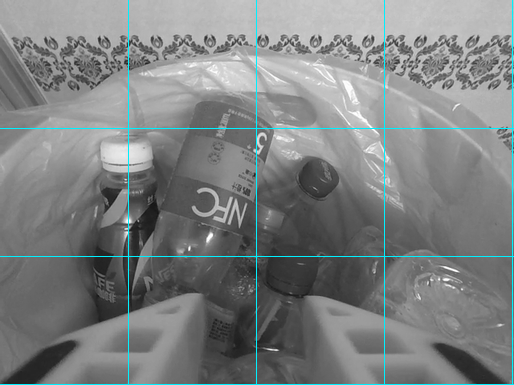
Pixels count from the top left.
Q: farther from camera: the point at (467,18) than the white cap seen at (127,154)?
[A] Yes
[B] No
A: A
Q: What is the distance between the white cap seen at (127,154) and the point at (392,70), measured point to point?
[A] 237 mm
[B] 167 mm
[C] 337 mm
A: C
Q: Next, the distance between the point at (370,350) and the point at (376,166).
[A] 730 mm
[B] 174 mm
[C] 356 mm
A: B
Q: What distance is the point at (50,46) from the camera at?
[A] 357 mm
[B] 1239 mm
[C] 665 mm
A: A
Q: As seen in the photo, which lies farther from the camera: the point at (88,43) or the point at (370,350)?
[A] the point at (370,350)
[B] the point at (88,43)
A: B
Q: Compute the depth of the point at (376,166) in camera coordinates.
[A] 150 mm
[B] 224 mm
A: B
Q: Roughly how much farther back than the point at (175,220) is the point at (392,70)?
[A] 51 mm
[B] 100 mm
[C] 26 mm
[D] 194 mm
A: D
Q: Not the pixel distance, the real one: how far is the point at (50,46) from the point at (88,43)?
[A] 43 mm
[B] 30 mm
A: A
